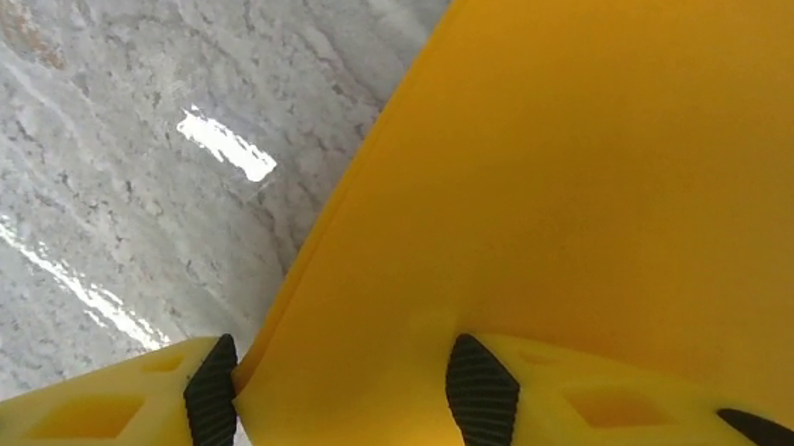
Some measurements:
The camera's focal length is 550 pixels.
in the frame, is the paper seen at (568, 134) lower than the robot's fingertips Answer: no
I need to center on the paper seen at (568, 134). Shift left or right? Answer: right
